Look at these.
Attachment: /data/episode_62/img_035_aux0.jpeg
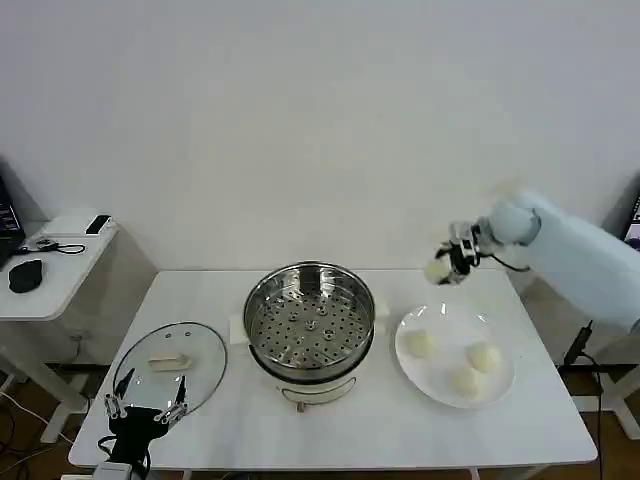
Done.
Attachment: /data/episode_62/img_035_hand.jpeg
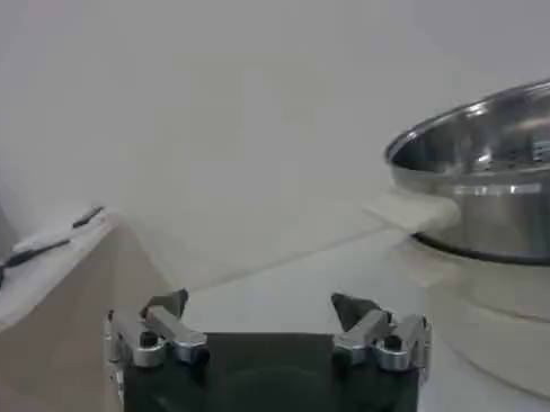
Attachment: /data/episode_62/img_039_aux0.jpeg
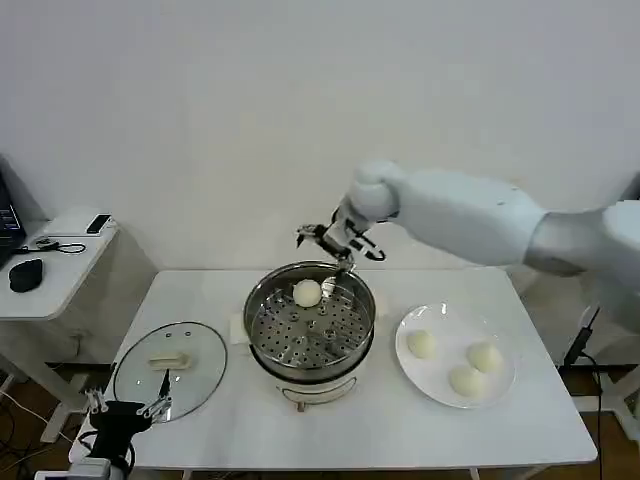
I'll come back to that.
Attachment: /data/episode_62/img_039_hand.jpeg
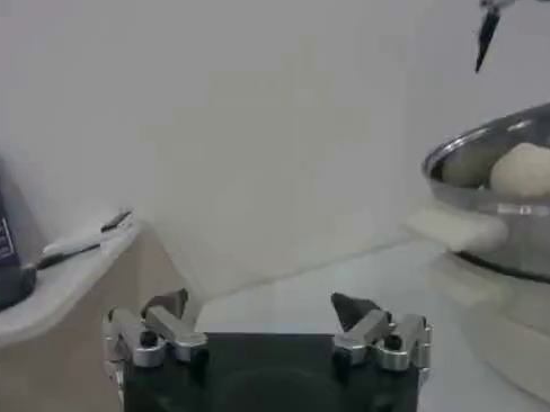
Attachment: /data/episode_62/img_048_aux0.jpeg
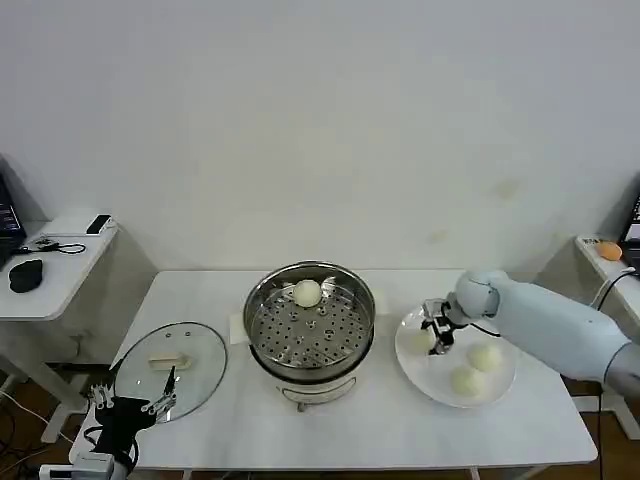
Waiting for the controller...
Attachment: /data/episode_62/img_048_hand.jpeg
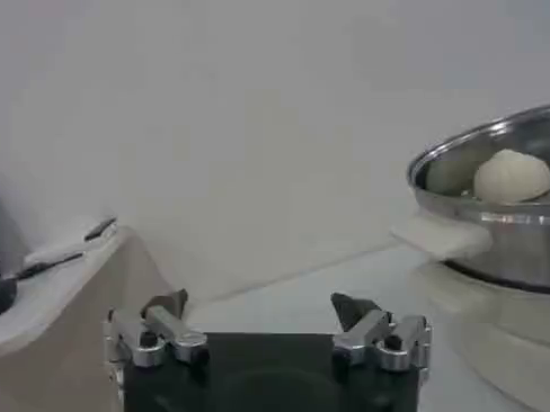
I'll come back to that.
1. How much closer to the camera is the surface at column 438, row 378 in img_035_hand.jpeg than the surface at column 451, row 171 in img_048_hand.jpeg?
7.3 cm
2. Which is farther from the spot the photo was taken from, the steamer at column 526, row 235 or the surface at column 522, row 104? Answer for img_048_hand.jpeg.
The surface at column 522, row 104
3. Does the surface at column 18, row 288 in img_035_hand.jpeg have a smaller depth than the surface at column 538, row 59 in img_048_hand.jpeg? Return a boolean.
True
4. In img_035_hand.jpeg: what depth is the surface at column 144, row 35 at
About 64.7 cm
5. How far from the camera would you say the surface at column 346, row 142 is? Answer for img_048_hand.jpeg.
About 69.3 cm
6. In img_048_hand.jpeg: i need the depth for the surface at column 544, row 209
About 26.3 cm
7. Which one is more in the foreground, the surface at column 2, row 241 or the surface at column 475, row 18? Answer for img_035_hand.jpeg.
The surface at column 475, row 18
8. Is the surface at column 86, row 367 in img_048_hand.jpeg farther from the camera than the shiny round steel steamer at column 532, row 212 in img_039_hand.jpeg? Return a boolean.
True
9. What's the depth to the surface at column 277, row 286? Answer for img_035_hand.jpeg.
About 68.1 cm
